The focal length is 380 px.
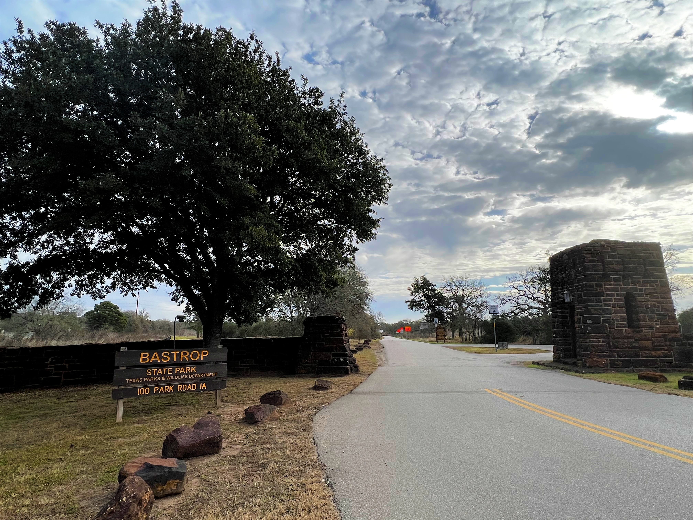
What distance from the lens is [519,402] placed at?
25.1 feet

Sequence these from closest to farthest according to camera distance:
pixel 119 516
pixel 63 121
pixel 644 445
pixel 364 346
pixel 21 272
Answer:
pixel 119 516, pixel 644 445, pixel 63 121, pixel 21 272, pixel 364 346

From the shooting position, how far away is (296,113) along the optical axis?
11.2 meters

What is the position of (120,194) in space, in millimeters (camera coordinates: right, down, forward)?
(-5323, -1553, 8875)

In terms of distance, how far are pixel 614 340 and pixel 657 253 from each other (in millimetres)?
4006

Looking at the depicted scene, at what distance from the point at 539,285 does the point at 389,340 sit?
68.7 ft

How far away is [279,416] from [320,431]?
145cm

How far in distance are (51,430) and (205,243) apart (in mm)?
6488

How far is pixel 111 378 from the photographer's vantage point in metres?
13.4

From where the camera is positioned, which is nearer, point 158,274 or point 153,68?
point 153,68

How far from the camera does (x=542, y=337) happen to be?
133ft

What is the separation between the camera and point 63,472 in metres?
4.30

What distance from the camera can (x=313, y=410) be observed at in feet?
24.3

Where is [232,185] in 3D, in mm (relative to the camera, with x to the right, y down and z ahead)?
(-2846, -1849, 9414)

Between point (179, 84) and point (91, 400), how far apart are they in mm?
8523

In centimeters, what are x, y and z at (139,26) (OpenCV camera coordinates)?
(-552, -623, 1005)

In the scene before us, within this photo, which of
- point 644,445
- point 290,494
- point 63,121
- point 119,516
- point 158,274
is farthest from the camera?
point 158,274

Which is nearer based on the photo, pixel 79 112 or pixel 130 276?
pixel 79 112

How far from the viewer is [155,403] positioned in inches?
353

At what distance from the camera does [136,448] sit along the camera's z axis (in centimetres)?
521

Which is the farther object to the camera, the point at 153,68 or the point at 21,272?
the point at 21,272

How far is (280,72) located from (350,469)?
38.9 feet

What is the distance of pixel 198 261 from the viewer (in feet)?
40.2
